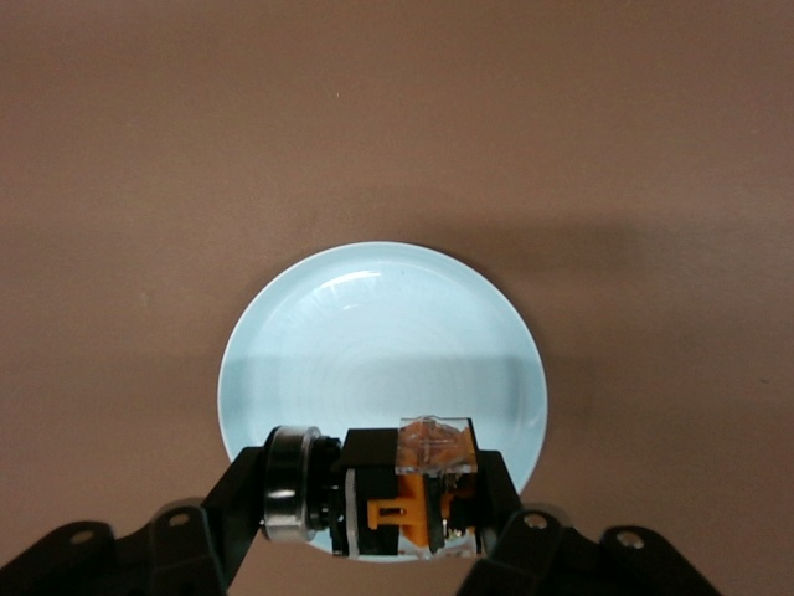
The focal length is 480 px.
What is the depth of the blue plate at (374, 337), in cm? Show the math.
True size ≈ 17.6 cm
Edge pixels: (228, 341), (543, 375)
Size in the image = √((543 - 228)² + (375 - 341)²) = 317 px
Distance = focal length × true size / size in the image = 480 × 17.6 / 317 = 26.6 cm
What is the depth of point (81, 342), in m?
0.291
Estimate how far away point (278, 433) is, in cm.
15.2
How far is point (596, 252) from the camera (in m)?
0.271
